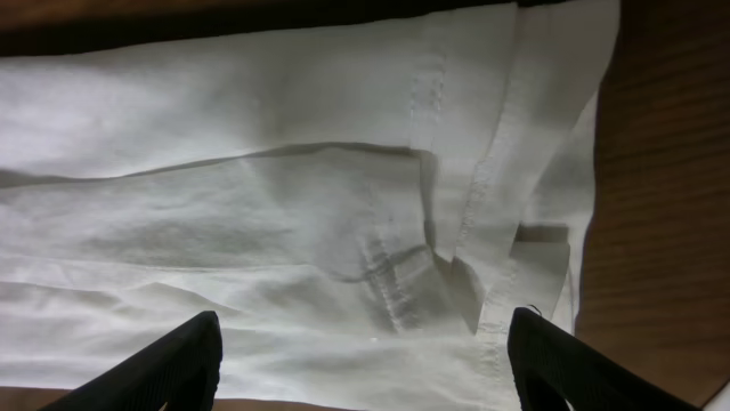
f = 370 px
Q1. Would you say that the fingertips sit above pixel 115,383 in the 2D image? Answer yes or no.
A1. Yes.

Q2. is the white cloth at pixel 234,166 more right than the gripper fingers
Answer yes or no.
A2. No

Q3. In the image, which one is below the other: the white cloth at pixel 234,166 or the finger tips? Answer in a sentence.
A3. In the image, the finger tips are below the white cloth at pixel 234,166.

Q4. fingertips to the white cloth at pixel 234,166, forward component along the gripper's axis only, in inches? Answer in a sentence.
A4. Measured along the approach axis, the fingertips are short of the white cloth at pixel 234,166 by 1.3 in.

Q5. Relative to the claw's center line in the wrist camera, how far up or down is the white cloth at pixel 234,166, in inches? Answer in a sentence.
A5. In the tool frame, the up-or-down offset from the tool line to the white cloth at pixel 234,166 is 1.4 in up.

